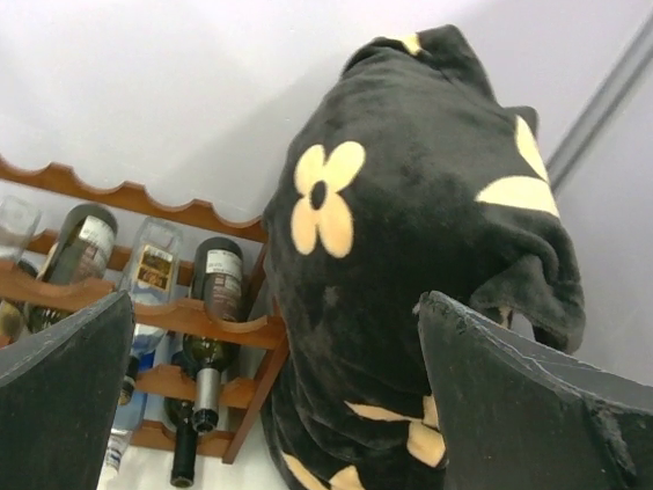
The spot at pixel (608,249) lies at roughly 21.7 inches from the camera.
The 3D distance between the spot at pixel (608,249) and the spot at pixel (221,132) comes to 19.7 inches.
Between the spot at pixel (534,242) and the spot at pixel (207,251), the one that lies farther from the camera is the spot at pixel (207,251).
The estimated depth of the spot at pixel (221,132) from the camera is 27.9 inches.
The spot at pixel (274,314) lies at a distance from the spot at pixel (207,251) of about 7.2 inches.
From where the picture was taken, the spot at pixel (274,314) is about 23.1 inches away.
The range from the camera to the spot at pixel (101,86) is 26.8 inches.
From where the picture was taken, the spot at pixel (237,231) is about 27.7 inches away.
